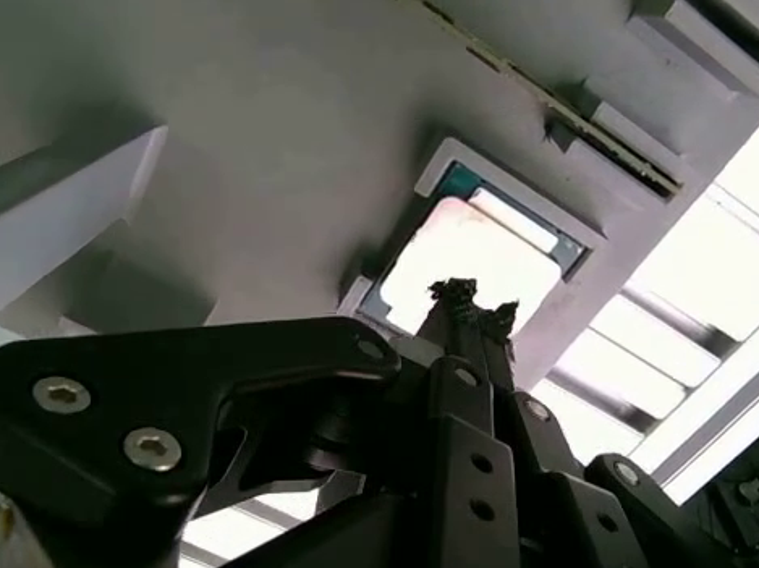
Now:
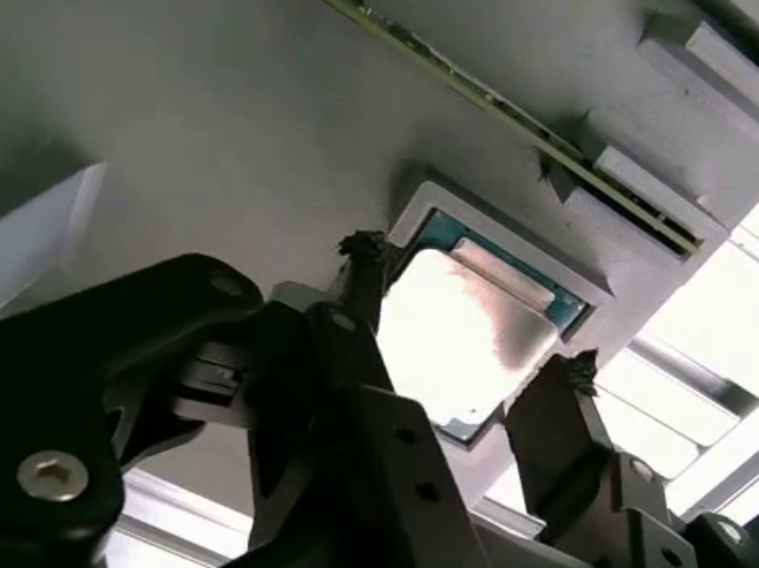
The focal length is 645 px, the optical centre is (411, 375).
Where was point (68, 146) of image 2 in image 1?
[138, 109]
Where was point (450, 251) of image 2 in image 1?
[468, 199]
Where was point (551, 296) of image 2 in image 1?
[554, 240]
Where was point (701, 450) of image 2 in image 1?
[688, 391]
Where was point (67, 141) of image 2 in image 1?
[137, 104]
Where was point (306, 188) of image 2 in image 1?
[343, 146]
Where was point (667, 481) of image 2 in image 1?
[656, 422]
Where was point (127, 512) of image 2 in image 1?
hidden
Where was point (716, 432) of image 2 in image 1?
[700, 374]
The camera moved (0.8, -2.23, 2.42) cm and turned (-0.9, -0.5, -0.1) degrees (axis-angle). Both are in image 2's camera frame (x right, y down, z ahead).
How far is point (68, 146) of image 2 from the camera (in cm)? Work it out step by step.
Same point in image 1: (138, 109)
Lens distortion: small
Without the rotation = (138, 109) rotated by (0.9, 0.5, 0.1) degrees = (143, 98)
Shift in x = 143 - 68 = 75 px
Pixels from centre = 143 - 411 = -268 px
Depth = (focal length * move right - pixels from centre * move ahead) / shift = (645 * 0.8 - (-268) * 2.42) / 75 = (516 - (-648.56)) / 75 = 1164.56 / 75 = 15.5 cm
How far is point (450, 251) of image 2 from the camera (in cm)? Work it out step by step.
Same point in image 1: (468, 199)
Lens distortion: small
Without the rotation = (468, 199) rotated by (0.9, 0.5, 0.1) degrees = (474, 188)
Shift in y = 188 - 251 = -63 px
Pixels from centre = 188 - 375 = -187 px
Depth = (focal length * move down - pixels from centre * move ahead) / shift = (645 * (-2.23) - (-187) * 2.42) / (-63) = (-1438.35 - (-452.54)) / (-63) = -985.81 / (-63) = 15.6 cm
